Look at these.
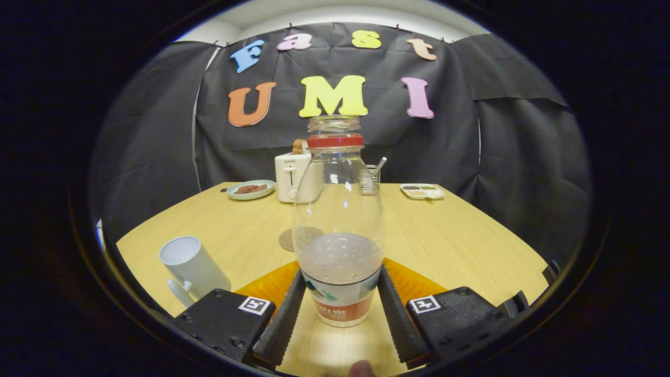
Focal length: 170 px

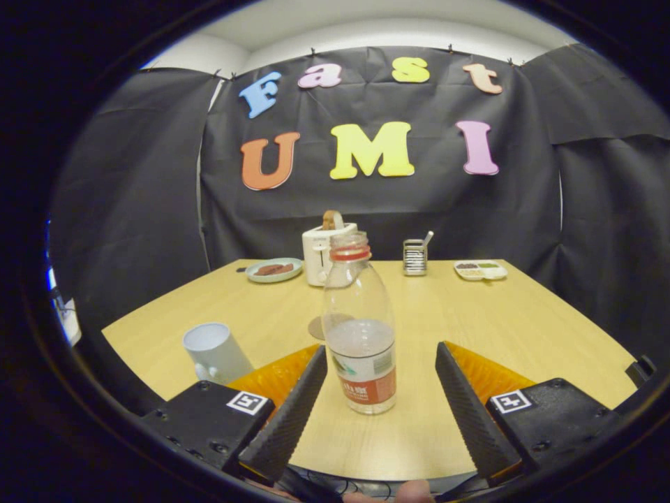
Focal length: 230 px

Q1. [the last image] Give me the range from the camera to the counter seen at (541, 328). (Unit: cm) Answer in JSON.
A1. {"answer_cm": 24.8}

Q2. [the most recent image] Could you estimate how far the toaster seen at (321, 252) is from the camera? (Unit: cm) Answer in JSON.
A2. {"answer_cm": 56.6}

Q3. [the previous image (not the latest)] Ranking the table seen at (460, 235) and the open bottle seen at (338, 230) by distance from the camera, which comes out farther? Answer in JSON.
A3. {"answer": "table"}

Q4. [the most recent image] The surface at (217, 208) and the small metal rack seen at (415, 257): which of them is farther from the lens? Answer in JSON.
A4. {"answer": "surface at (217, 208)"}

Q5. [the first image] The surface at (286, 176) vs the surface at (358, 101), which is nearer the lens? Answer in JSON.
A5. {"answer": "surface at (286, 176)"}

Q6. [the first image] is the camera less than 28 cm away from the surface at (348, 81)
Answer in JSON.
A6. {"answer": false}

